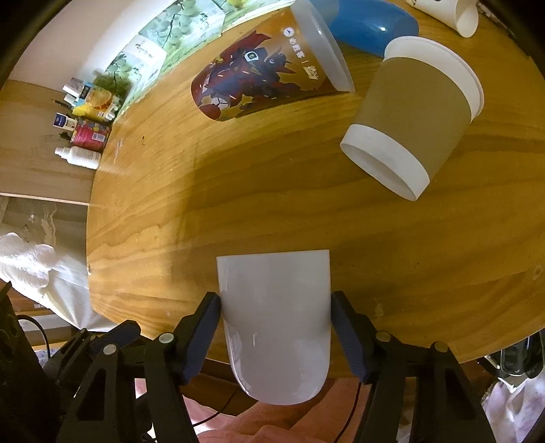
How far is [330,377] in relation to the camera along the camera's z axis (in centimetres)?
13.1

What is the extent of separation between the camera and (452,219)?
10.1cm

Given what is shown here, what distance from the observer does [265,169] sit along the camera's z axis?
0.518ft

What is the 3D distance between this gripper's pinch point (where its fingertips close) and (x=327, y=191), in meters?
0.078

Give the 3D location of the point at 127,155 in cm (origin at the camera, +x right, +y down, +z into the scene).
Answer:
(-25.2, -14.4, 26.9)

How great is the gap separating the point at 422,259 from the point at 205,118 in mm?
238

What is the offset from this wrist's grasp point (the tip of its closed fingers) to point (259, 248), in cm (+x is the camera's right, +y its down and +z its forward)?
(-1.3, -3.0, 2.8)

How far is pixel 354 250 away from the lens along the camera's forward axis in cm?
13.0

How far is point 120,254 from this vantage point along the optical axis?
10.08 inches

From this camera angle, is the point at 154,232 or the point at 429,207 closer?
the point at 429,207

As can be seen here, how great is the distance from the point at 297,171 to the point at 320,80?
2.70 inches

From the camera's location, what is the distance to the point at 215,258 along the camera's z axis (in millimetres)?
174

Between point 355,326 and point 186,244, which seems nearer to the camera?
point 355,326

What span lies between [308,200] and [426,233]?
0.085m

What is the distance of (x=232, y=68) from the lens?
10.2cm

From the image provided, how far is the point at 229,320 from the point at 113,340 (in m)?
0.116

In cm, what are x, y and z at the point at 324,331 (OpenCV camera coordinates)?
(2.4, 4.5, 9.7)

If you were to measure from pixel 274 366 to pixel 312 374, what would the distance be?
0.021 metres

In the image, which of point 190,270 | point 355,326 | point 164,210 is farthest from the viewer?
point 164,210

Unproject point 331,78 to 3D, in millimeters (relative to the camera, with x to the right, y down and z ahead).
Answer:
(33, -96, 94)

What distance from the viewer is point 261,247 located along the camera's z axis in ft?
0.515

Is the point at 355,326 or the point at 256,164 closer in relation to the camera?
the point at 355,326

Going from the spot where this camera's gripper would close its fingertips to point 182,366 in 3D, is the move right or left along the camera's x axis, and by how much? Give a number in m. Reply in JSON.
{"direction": "left", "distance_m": 0.035}

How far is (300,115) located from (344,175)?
64 mm

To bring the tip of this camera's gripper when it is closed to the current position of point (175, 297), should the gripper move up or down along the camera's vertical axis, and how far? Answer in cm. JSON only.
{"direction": "down", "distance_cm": 2.3}

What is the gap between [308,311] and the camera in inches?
3.57

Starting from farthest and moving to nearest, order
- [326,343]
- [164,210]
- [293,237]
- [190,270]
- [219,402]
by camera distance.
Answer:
[219,402] → [164,210] → [190,270] → [293,237] → [326,343]
